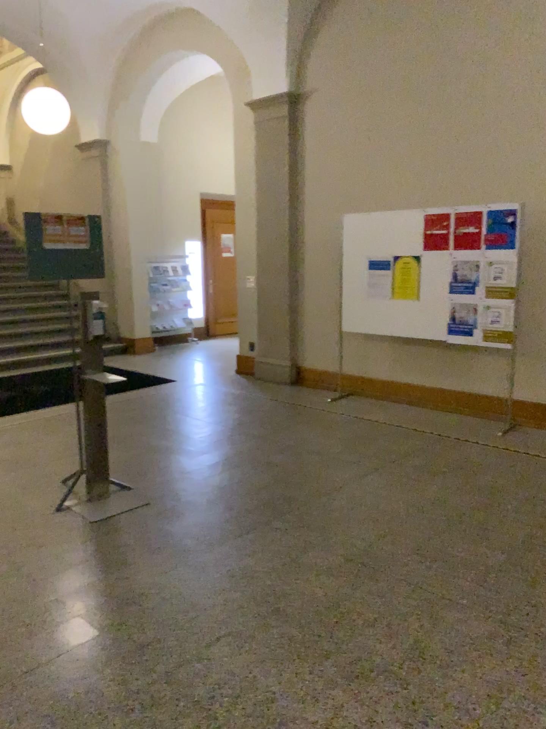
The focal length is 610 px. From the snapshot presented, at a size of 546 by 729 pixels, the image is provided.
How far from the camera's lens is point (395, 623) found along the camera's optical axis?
2.57 m

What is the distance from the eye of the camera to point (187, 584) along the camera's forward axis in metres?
2.89

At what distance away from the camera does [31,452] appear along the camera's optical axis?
4.76m

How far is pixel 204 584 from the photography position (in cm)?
289

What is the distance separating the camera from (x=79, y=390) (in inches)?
154

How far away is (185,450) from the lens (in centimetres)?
480

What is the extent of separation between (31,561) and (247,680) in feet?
4.79

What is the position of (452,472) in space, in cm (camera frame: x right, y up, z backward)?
(127, -82, -427)

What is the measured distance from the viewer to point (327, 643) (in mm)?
2439

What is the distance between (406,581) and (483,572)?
397mm

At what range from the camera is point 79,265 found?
12.6 ft

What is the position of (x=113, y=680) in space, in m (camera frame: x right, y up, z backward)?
(-0.59, -1.20, -2.25)

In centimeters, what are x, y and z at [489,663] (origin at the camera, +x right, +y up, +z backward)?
(83, -117, -232)

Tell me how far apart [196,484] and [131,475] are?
497 millimetres

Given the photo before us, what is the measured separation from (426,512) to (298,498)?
2.61 ft

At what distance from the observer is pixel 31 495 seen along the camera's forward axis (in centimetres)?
397

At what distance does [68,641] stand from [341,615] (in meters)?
1.14
